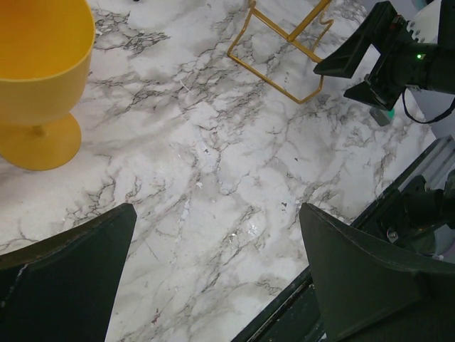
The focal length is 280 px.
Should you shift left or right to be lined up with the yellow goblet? Left, that's it.
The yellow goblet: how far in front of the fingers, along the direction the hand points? Around 11.4 cm forward.
